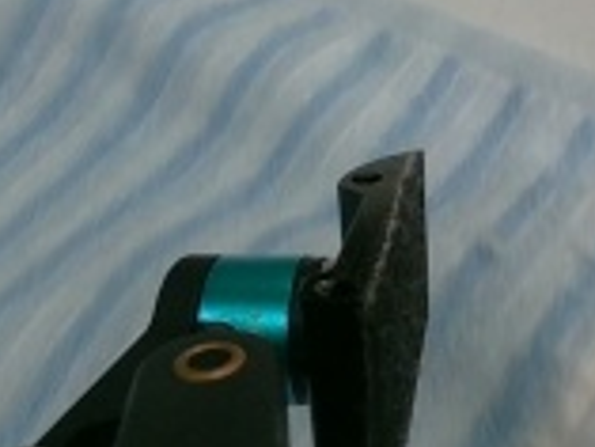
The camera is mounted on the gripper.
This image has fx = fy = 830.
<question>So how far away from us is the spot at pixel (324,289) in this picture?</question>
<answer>7.7 centimetres</answer>
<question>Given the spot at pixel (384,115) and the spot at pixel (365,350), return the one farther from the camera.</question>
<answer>the spot at pixel (384,115)</answer>
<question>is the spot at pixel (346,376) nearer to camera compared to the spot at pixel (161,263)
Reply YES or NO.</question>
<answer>YES</answer>
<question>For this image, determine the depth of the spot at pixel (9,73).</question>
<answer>21.9 centimetres</answer>
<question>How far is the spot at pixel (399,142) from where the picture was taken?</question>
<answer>18.3 centimetres</answer>
